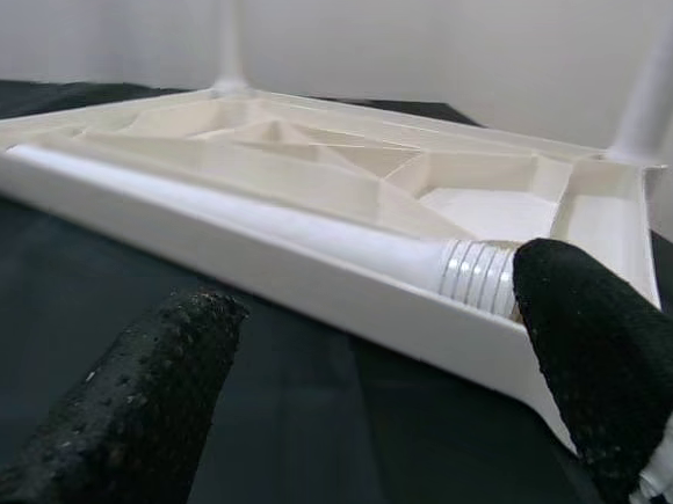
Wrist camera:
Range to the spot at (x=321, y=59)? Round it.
That's 33 inches.
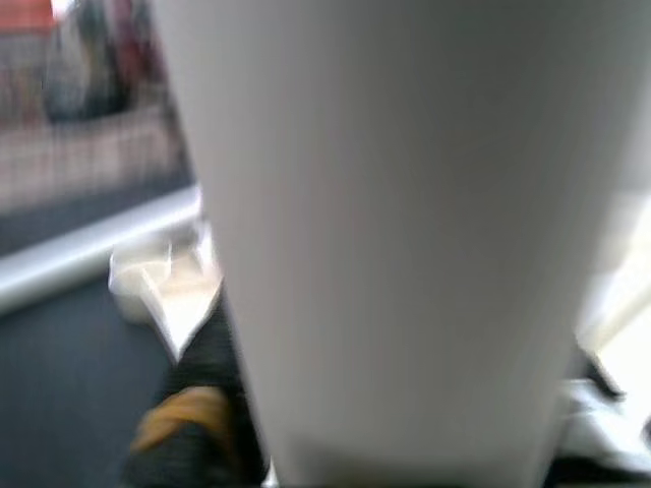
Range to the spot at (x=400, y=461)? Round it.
That's 3 inches.
